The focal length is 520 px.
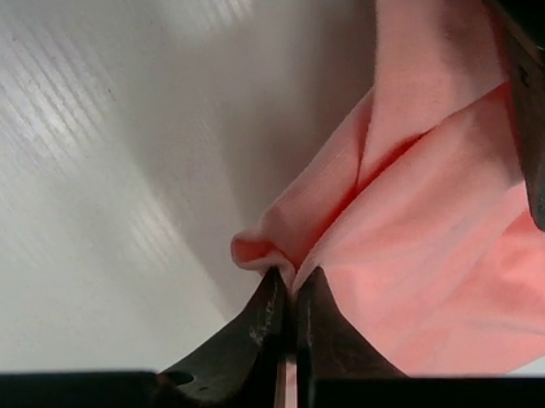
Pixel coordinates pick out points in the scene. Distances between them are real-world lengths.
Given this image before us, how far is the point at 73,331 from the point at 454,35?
206mm

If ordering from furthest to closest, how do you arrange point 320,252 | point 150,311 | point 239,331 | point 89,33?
point 150,311 → point 89,33 → point 320,252 → point 239,331

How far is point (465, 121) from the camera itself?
14.7 cm

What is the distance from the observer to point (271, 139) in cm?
21.5

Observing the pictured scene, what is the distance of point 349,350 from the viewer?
8.6cm

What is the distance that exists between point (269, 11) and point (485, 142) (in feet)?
0.30

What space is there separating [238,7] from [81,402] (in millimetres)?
171

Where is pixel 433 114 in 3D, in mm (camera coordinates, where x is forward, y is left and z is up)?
(139, -44, 24)

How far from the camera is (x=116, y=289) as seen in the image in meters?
0.24

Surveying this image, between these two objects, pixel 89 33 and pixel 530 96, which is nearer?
pixel 530 96

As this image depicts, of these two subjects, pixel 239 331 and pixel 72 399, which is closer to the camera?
pixel 72 399

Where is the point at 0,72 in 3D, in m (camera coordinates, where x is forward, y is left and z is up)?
(0.178, 0.090, 0.044)

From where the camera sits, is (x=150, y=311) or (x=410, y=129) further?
(x=150, y=311)

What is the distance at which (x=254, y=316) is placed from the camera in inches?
4.15

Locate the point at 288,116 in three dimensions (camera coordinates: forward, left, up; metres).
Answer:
(0.210, -0.007, 0.036)

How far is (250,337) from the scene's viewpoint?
0.308ft

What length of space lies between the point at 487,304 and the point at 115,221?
0.17 metres

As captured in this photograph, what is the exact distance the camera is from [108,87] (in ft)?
0.62

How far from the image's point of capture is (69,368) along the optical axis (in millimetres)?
254

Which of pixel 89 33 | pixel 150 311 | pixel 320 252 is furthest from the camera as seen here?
pixel 150 311

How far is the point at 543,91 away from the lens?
10.3 centimetres

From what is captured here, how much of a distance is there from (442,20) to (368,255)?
0.07m

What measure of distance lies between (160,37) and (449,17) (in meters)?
0.10
